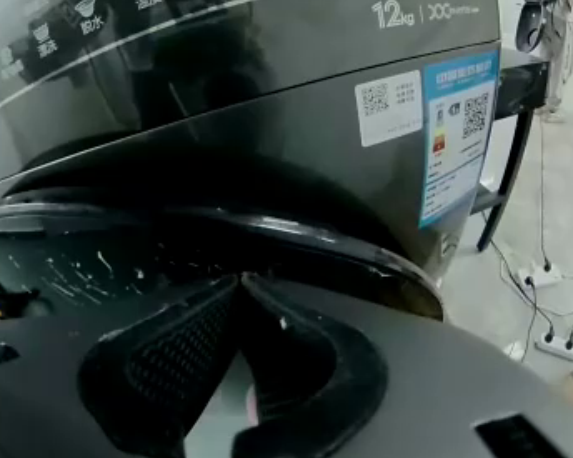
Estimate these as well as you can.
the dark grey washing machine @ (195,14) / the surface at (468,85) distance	15.0 cm
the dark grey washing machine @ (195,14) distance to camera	6.9 cm
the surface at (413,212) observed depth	17.1 cm
